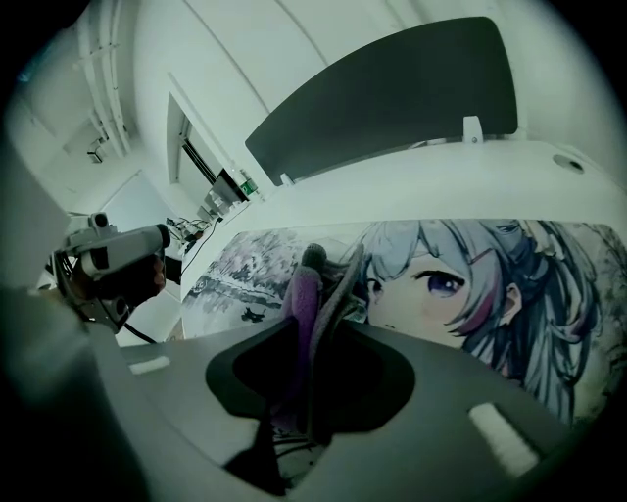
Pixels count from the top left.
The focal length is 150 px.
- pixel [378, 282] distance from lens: 12 cm
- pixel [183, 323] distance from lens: 25 cm
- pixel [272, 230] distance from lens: 33 cm
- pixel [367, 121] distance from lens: 28 cm
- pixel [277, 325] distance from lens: 9 cm
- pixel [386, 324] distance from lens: 10 cm
